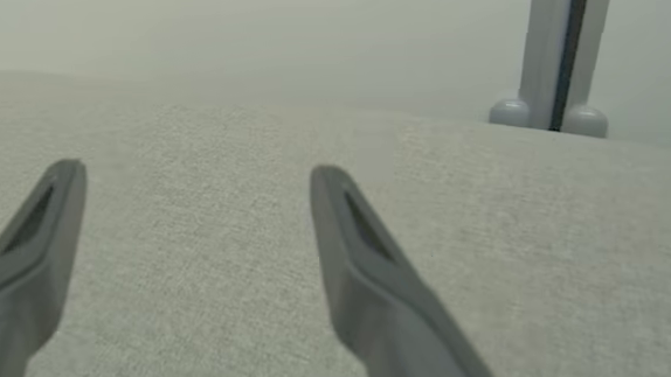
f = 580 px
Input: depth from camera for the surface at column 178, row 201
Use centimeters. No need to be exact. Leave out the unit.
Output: 30
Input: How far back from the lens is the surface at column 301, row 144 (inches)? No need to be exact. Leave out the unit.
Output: 14
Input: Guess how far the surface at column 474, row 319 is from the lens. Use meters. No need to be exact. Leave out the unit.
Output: 0.24
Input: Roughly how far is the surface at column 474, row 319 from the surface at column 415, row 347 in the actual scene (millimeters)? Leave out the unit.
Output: 172
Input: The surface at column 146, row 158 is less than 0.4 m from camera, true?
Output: Yes
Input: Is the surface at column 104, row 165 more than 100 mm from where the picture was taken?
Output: Yes
